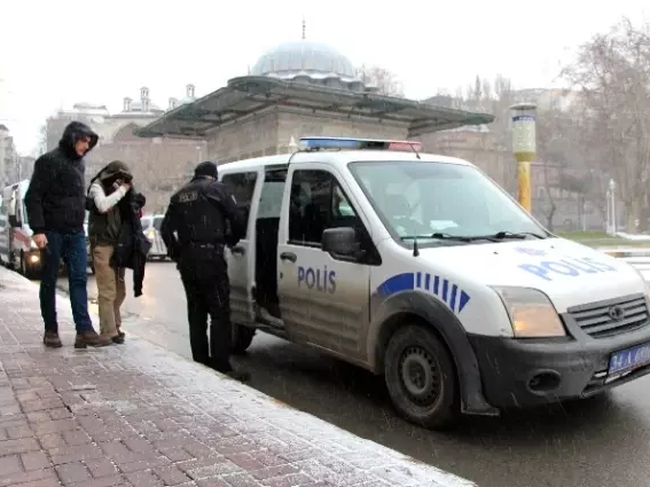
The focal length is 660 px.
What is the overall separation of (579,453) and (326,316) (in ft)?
6.65

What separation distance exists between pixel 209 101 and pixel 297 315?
839 inches

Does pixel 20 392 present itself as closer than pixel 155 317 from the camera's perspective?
Yes

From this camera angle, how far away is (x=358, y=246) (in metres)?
4.74

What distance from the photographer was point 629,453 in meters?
3.94

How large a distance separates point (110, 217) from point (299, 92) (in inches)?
738

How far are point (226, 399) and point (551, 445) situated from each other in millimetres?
2108

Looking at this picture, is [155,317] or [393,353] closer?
[393,353]

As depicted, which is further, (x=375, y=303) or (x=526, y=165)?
(x=526, y=165)

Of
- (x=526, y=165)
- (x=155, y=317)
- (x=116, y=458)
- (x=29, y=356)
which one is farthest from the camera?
(x=526, y=165)

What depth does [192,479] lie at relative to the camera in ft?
10.1

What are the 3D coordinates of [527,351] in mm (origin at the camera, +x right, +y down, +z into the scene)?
(1165, 619, 3794)

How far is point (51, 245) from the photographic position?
5.71 m

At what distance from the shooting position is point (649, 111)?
137 ft

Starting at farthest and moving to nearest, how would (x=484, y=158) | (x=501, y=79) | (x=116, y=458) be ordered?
(x=501, y=79) > (x=484, y=158) > (x=116, y=458)

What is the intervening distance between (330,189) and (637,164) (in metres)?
43.5

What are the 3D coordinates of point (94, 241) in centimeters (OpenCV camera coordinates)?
(-213, -2, 618)

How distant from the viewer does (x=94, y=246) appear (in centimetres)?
618

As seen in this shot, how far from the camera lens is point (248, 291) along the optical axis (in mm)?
6117

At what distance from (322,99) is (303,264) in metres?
20.8

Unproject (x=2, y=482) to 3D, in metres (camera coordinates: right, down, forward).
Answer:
(-1.48, 1.10, 3.08)

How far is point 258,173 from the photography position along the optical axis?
246 inches

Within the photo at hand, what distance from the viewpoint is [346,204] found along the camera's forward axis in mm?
5025
